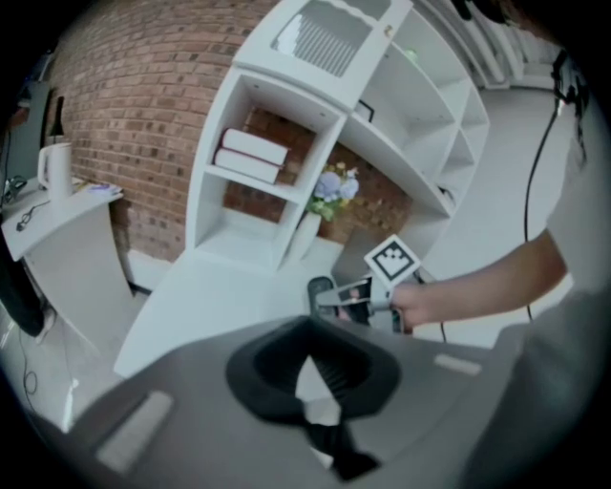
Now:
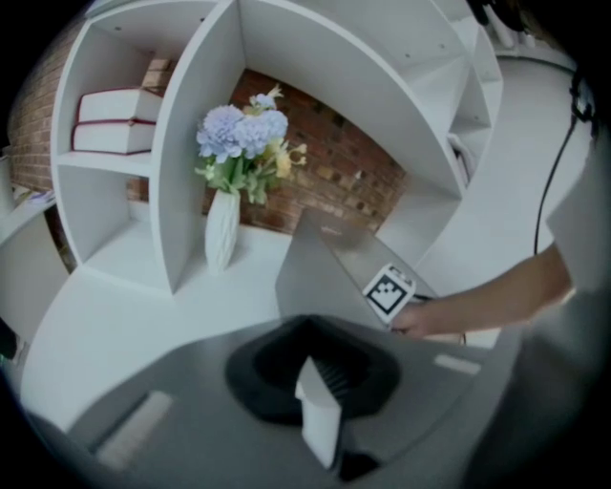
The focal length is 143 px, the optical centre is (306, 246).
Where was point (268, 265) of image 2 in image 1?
[323, 261]
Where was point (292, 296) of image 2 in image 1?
[351, 272]
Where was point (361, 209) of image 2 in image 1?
[380, 225]
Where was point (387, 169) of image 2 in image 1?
[399, 197]
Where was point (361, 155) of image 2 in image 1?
[382, 188]
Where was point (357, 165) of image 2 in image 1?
[379, 195]
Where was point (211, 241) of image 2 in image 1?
[301, 241]
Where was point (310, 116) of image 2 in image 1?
[352, 164]
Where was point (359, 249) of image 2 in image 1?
hidden
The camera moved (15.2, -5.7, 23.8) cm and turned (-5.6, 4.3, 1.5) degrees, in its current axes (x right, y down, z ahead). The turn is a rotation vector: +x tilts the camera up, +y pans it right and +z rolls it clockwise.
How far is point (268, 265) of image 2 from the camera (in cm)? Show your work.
Match in image 1: (323, 261)
Lens distortion: small
Corrected for the turn = (323, 261) rotated by (5.6, -4.3, -1.5) degrees = (312, 247)
Disparity in x = 312 - 268 = 44 px
Pixels from centre = 312 - 306 = 6 px
Depth = (focal length * move right - pixels from centre * move ahead) / disparity = (143 * 15.2 - 6 * 23.8) / 44 = (2173.6 - 142.8) / 44 = 2030.8 / 44 = 46.2 cm
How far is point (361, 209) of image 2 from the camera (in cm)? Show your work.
Match in image 1: (380, 225)
Lens distortion: small
Corrected for the turn = (380, 225) rotated by (5.6, -4.3, -1.5) degrees = (367, 210)
Disparity in x = 367 - 361 = 6 px, too small to triangulate
Estimated depth ≈ 61.5 cm
